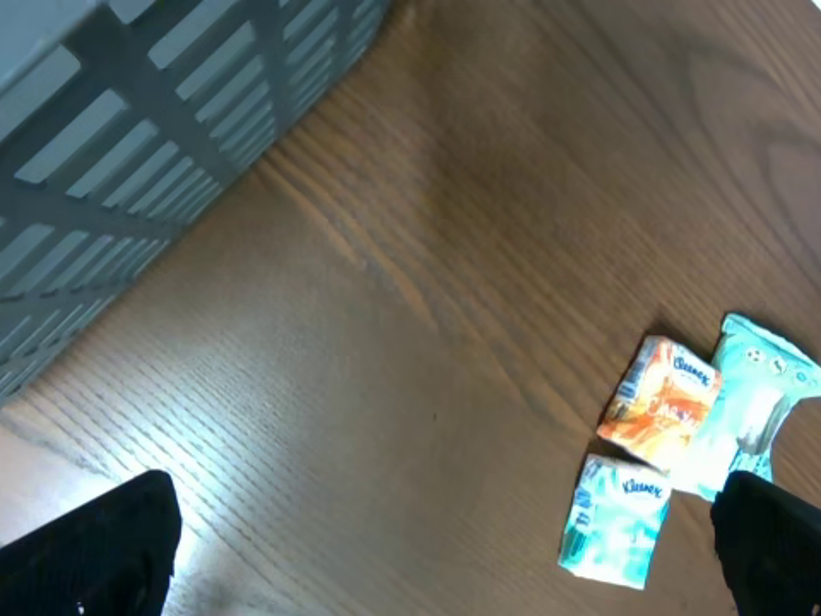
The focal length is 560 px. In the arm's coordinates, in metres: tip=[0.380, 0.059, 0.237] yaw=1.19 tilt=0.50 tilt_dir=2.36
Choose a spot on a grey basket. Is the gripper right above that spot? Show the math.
Grey basket: at (79, 171)
Going straight down, the gripper lands at: (351, 365)
Gap right in the picture ≈ -0.077 m
Gap up in the picture ≈ 0.066 m
Picture right, in the arm's axes = (cos(yaw), sin(yaw)) = (cos(1.19), sin(1.19)) = (0.372, 0.928)
Picture up, in the arm's axes = (-sin(yaw), cos(yaw)) = (-0.928, 0.372)
Move = gap right · picture right + gap up · picture up = -0.077 · (0.372, 0.928) + 0.066 · (-0.928, 0.372) = (-0.090, -0.047) m
Target = tip + move = (0.380, 0.059) + (-0.090, -0.047) = (0.290, 0.012) m
Distance to move = √((-0.090)² + (-0.047)²) = 0.102 m
Lined up (within 0.02 m)? 0.102 ≥ 0.02, so no
